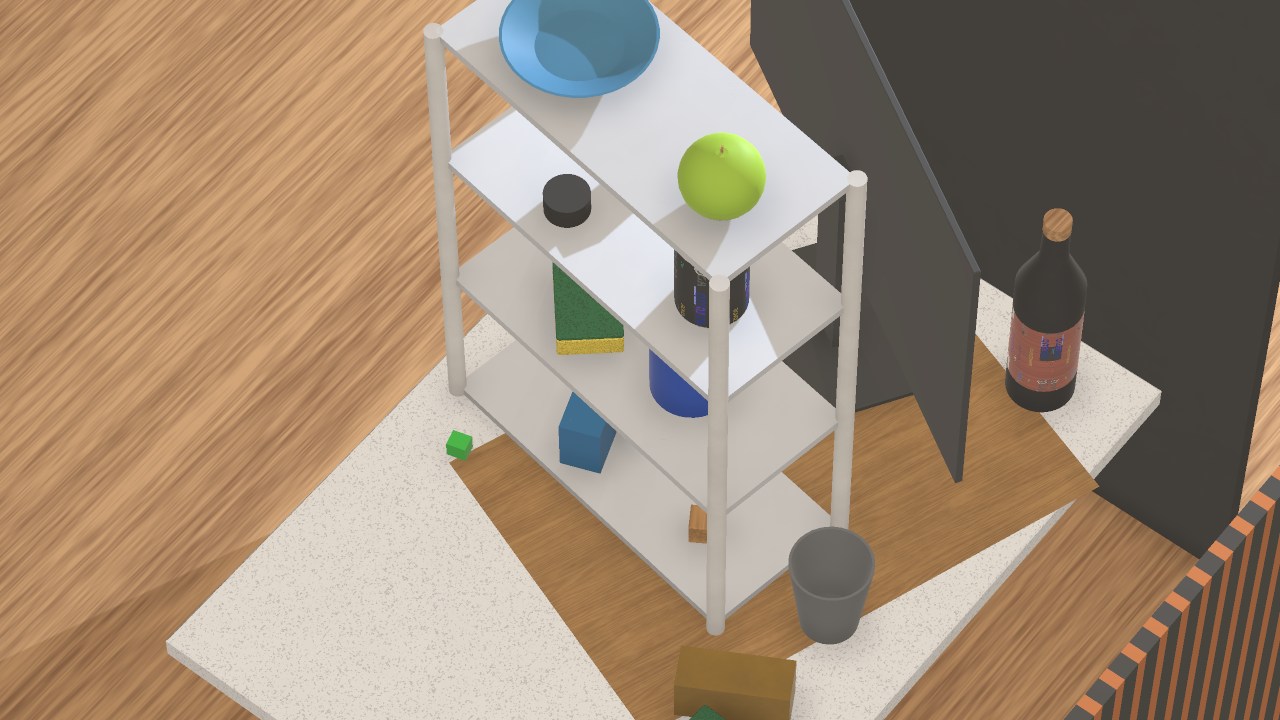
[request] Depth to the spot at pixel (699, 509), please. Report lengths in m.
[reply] 5.07
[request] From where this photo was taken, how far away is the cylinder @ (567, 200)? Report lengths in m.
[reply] 4.80
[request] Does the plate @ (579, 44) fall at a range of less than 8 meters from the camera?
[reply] yes
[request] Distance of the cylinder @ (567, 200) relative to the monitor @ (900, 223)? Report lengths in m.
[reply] 0.35
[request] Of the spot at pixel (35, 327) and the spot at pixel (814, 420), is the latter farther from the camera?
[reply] no
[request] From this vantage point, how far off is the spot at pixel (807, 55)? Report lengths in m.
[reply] 5.06
